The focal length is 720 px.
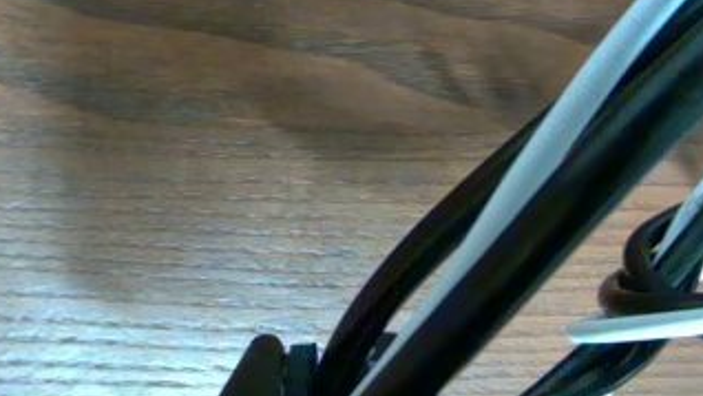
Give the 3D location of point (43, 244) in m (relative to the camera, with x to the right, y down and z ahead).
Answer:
(-0.063, 0.009, 0.145)

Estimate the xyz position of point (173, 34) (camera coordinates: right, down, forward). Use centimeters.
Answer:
(-3.7, -3.4, 14.5)

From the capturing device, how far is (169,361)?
0.154 metres

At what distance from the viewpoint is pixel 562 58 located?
16.3cm

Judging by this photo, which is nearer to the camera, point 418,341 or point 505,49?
point 418,341

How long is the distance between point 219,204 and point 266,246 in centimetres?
1.3

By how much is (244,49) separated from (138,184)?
0.036 meters

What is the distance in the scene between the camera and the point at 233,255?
0.505 feet

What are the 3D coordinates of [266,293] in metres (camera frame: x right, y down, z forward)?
(-0.018, 0.020, 0.157)

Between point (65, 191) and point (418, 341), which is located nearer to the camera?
point (418, 341)

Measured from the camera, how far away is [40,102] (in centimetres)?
14.1

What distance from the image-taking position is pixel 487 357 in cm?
17.0

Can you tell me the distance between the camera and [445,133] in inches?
6.29

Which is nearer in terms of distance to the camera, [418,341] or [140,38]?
[418,341]

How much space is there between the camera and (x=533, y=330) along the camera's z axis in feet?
0.561

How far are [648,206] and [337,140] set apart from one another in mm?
76

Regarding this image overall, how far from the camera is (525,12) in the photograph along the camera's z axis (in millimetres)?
160

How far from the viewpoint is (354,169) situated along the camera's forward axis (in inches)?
6.17

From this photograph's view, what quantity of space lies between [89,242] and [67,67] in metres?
0.036

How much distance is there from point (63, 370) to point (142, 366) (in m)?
0.016
